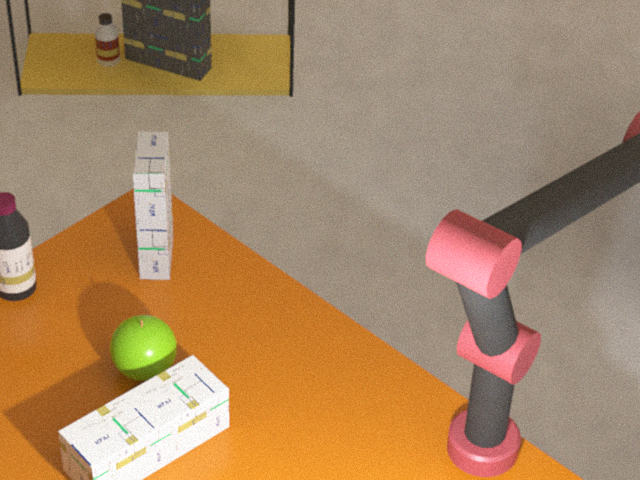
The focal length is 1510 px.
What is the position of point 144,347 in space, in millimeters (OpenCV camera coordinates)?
(-212, 130, 1824)

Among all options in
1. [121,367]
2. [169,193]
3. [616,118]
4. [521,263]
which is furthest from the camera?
[616,118]

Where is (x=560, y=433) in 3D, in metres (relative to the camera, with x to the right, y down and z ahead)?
(0.421, 0.339, 2.644)

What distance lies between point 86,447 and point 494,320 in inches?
19.20

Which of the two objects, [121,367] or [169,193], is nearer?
[121,367]

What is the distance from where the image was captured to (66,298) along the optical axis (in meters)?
1.98

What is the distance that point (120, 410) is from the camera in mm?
1745

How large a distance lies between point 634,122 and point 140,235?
64.2cm

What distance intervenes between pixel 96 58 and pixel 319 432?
69.82 inches

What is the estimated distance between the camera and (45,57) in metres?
3.39

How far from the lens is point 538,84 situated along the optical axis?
3.40 meters

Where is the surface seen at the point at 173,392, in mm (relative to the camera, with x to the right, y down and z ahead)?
(-171, 179, 1768)

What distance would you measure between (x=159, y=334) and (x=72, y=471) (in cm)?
20.0

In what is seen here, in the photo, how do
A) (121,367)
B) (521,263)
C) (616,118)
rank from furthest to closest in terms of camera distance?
(616,118) → (521,263) → (121,367)

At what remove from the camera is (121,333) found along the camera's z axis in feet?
6.03

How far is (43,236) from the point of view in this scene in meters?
2.98

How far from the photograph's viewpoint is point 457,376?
8.979 ft

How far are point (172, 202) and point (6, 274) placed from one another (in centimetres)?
28.6

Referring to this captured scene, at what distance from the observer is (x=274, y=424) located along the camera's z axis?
182.8 centimetres

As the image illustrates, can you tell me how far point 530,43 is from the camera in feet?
11.54

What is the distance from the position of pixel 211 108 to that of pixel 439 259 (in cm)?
188.4

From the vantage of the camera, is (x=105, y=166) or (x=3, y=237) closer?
(x=3, y=237)
